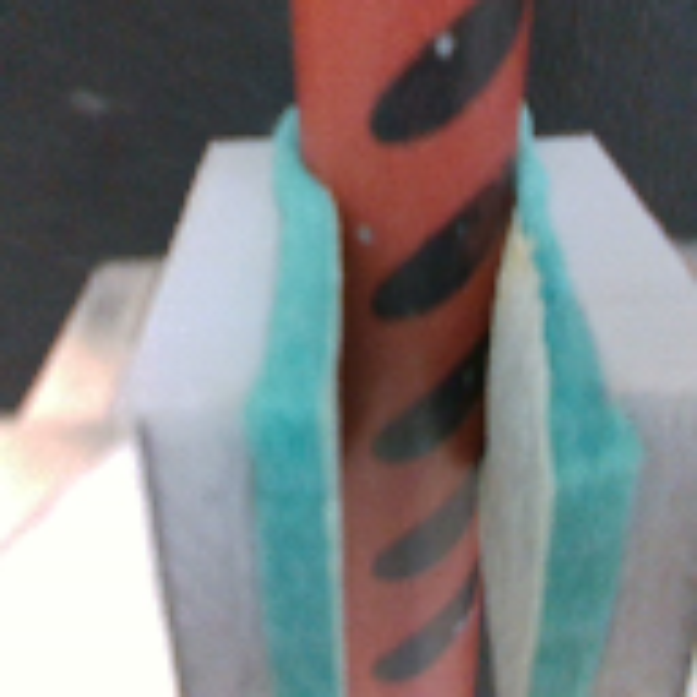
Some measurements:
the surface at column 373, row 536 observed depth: 0.095 metres
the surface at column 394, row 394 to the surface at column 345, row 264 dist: 0.015 metres
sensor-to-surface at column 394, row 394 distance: 0.086 metres
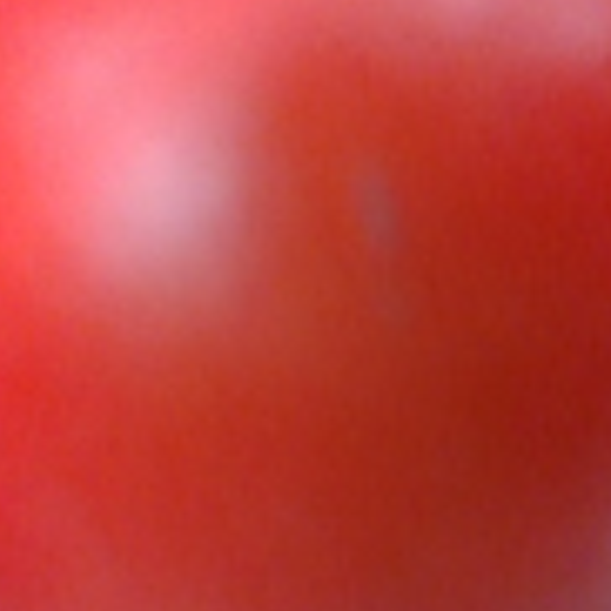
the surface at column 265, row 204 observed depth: 0.051 metres
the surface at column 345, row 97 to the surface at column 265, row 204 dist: 0.007 metres
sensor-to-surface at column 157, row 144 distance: 0.051 metres
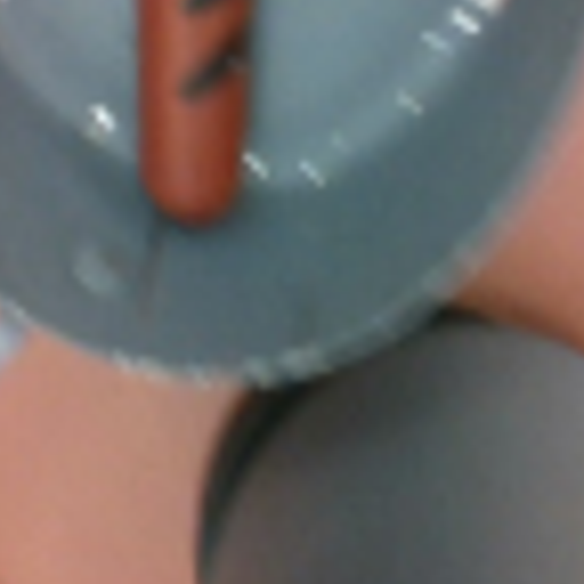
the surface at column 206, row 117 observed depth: 0.262 metres
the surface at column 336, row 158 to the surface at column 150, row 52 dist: 0.059 metres
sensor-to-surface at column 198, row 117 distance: 0.261 metres
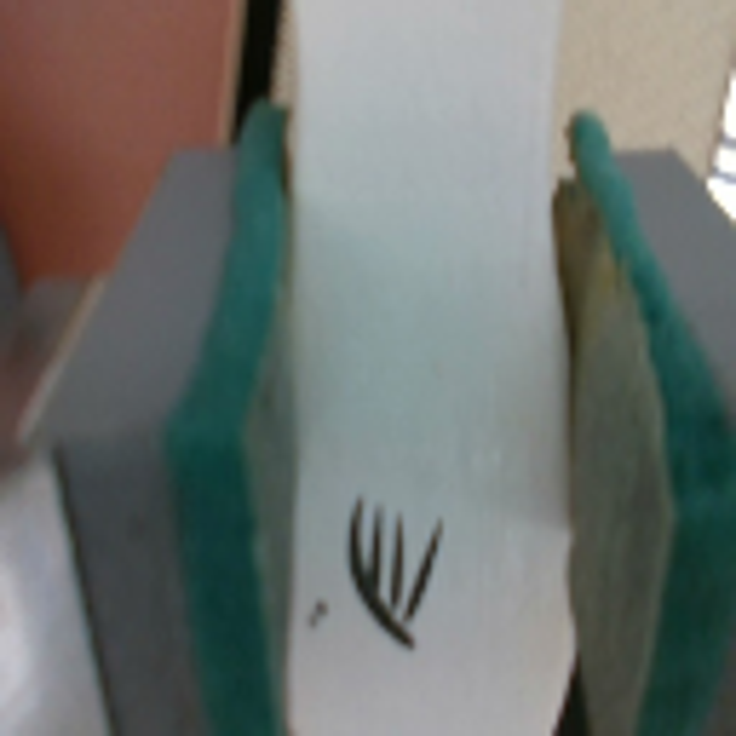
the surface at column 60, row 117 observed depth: 0.214 metres
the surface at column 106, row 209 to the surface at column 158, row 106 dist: 0.029 metres
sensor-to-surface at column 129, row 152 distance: 0.217 metres
